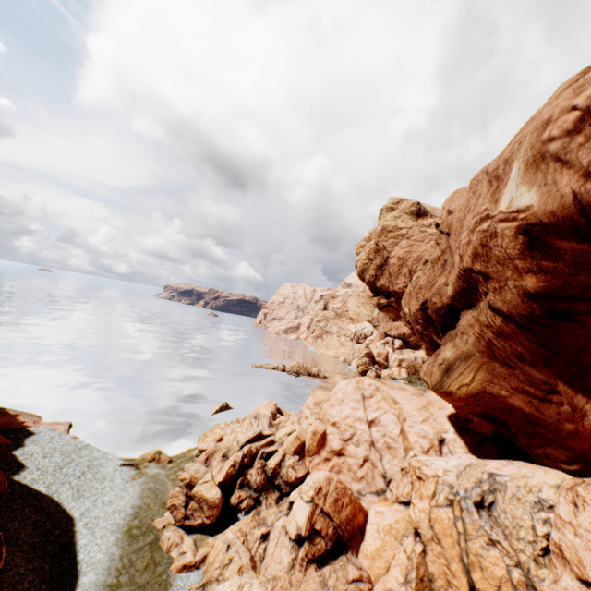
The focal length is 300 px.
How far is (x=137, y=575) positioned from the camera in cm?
1440

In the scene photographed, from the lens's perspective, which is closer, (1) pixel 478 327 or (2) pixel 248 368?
(1) pixel 478 327

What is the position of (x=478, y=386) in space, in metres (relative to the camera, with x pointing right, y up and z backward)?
(7.93, -3.93, -12.78)

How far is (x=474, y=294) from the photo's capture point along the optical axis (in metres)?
12.5

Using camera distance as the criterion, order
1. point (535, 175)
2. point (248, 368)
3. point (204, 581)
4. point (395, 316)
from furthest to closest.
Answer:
point (248, 368), point (395, 316), point (204, 581), point (535, 175)

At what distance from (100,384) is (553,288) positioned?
47.3 metres

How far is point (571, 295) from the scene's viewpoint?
9180 millimetres

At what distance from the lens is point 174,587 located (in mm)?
14414

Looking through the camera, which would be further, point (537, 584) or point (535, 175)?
point (537, 584)

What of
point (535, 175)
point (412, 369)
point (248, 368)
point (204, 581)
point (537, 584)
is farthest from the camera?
point (412, 369)

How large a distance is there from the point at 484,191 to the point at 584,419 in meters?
8.97

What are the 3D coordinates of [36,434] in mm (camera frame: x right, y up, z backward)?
(-21462, -11515, -24484)

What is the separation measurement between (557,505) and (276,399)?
3983 centimetres

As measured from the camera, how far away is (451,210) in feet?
58.5

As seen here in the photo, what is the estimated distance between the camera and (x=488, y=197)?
1130 centimetres

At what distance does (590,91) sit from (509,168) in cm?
280

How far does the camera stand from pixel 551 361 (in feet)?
34.4

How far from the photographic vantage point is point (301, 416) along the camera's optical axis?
2441 centimetres

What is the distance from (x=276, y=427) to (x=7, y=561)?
16.8m

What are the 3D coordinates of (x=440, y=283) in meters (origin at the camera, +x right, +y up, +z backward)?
(7.44, 0.59, -15.22)

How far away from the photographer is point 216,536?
17.7 m

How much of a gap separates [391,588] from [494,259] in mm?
14897

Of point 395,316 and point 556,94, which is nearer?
point 556,94
